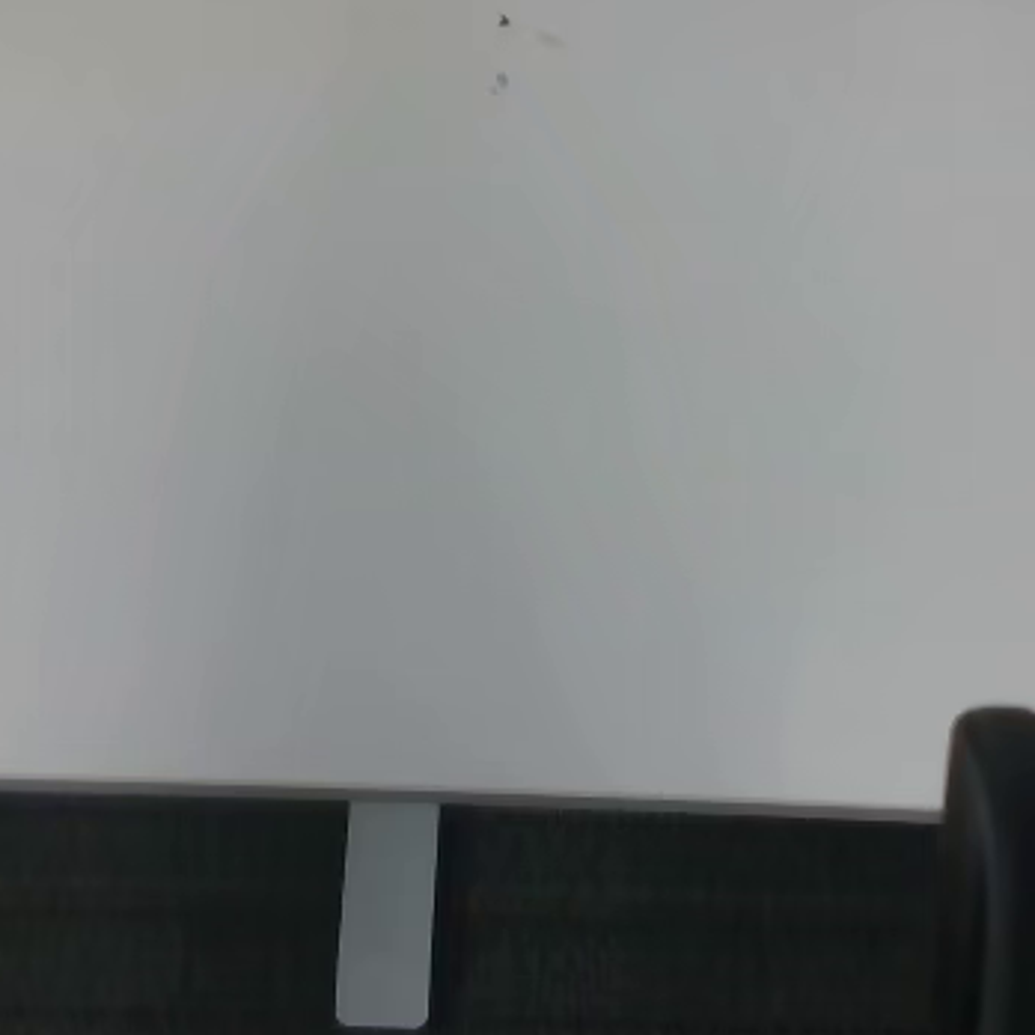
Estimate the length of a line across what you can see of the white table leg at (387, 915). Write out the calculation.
Actual span: about 6.3 cm
Endpoints: (343, 913), (432, 918)
Apparent span = sqrt((432 - 343)^2 + (918 - 913)^2) = 89 px
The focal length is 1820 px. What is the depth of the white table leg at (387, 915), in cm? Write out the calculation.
Depth = focal length * actual span / apparent span = 1820 * 6.3 / 89 = 128.8 cm
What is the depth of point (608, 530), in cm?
49.7
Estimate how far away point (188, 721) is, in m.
0.479
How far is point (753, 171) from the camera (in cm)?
54.0
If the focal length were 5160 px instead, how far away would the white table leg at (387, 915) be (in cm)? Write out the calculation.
Depth = focal length * actual span / apparent span = 5160 * 6.3 / 89 = 365.3 cm
